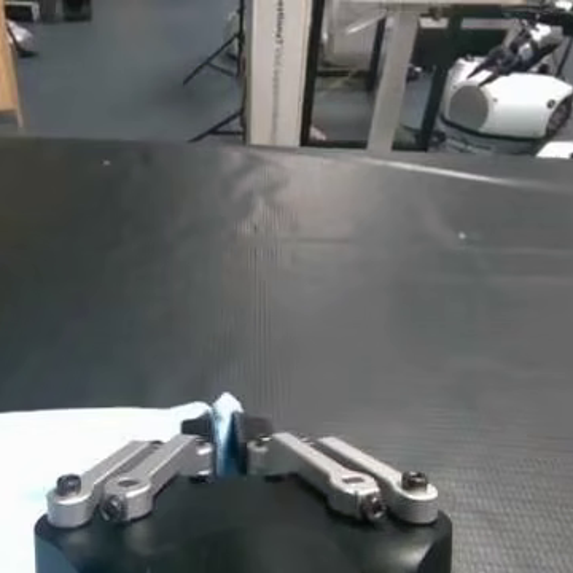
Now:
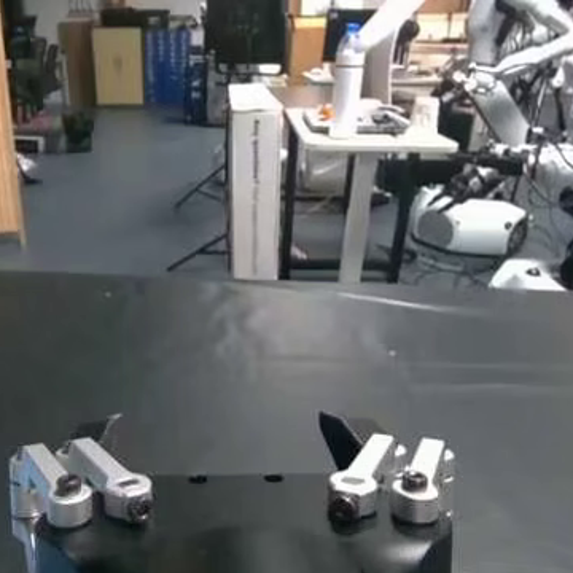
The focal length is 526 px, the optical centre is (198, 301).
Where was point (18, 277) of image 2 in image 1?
out of view
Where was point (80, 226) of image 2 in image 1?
[81, 104]
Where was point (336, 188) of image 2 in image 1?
[361, 61]
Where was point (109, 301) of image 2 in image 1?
[107, 171]
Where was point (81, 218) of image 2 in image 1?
[83, 95]
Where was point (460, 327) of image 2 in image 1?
[543, 204]
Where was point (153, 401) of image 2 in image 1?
[163, 292]
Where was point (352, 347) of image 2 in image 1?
[409, 228]
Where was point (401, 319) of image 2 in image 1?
[468, 194]
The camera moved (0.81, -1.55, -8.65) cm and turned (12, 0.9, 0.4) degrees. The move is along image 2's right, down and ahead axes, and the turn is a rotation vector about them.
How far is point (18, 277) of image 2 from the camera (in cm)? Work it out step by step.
Match in image 1: out of view, so can't triangulate
Estimated depth ~ 59.1 cm
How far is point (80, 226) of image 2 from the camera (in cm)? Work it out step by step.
Match in image 1: (81, 104)
Lens distortion: small
Without the rotation = (81, 104) rotated by (-12, -0.9, -0.4) degrees = (78, 222)
Parallax in y = 222 - 226 = -4 px, too small to triangulate
Estimated depth ~ 308.7 cm
